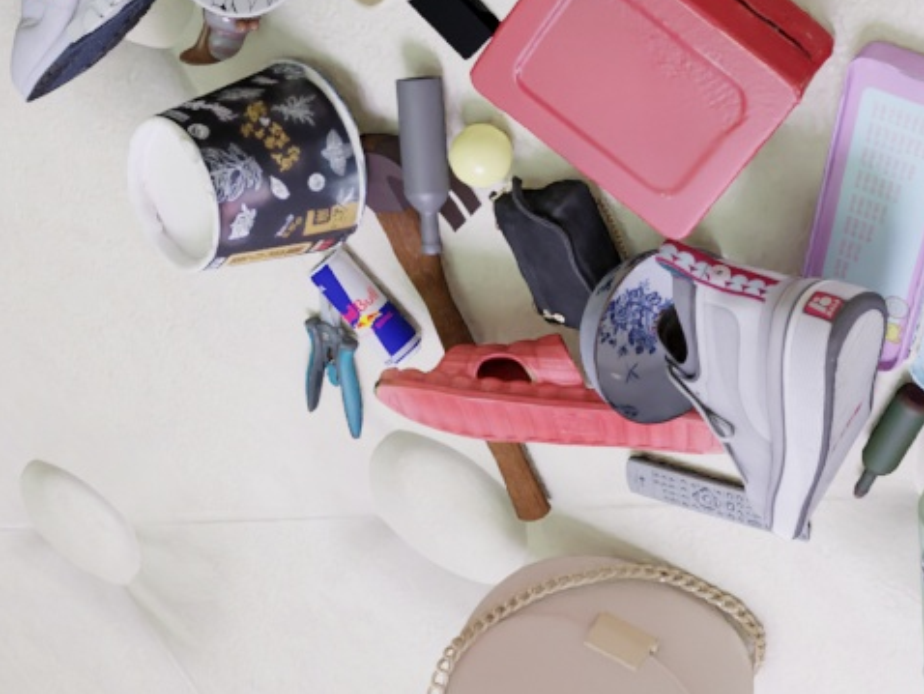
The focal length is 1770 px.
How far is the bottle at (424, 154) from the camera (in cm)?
113.0
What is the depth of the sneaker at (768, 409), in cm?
105.2
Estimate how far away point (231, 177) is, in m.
1.112
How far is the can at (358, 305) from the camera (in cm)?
127.7
